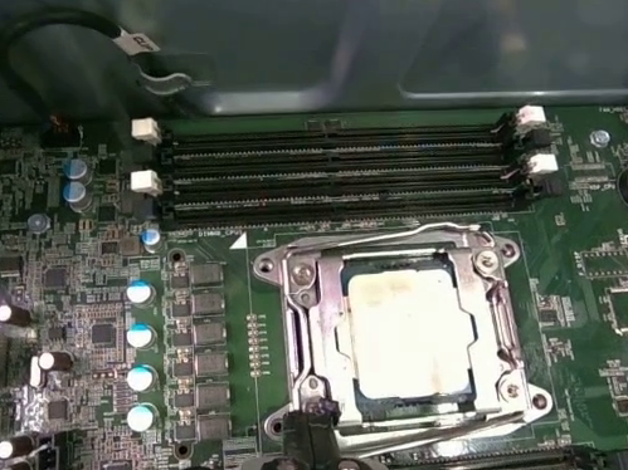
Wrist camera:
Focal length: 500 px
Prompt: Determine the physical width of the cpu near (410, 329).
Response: 4.5 cm.

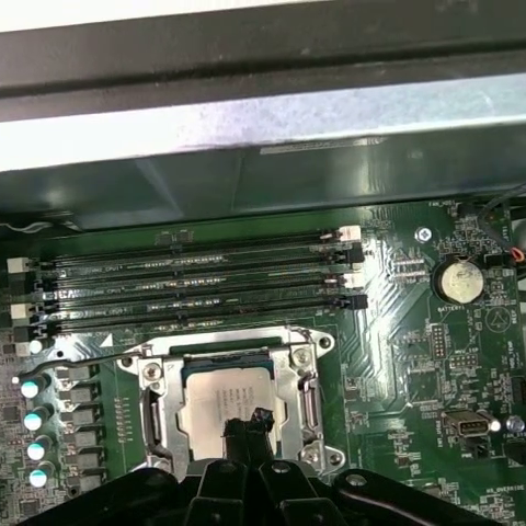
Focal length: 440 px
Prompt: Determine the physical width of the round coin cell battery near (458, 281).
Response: 2.3 cm.

